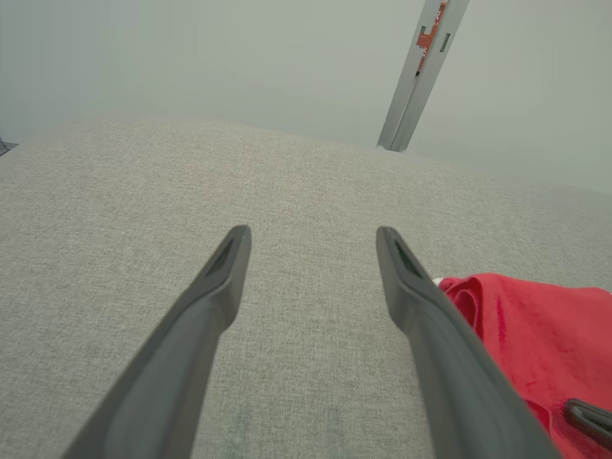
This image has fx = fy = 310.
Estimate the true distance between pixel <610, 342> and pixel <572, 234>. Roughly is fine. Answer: 197 mm
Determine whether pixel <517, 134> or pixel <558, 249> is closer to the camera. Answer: Pixel <558, 249>
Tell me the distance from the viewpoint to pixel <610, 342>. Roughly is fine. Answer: 187 mm
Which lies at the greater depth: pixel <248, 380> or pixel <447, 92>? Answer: Pixel <447, 92>
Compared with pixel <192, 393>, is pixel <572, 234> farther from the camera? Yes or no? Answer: Yes
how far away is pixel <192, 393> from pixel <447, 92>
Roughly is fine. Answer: 761 mm
